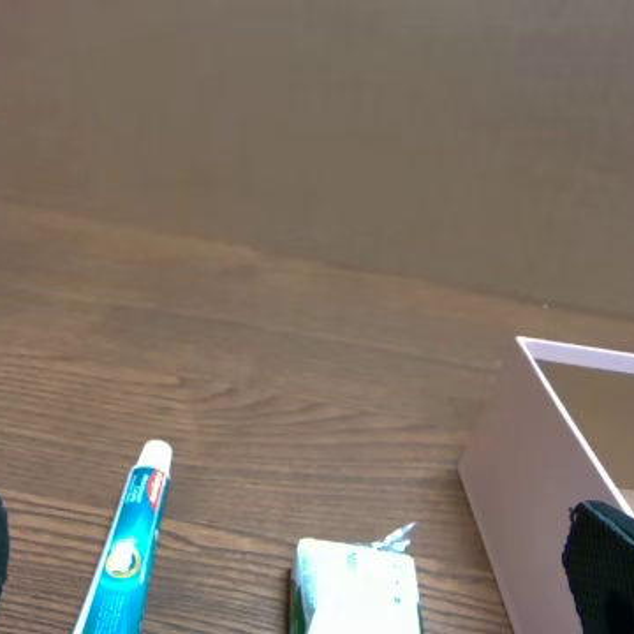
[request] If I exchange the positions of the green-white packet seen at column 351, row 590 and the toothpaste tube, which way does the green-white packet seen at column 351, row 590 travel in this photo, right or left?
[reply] left
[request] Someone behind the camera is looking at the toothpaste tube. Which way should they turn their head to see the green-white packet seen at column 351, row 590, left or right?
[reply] right
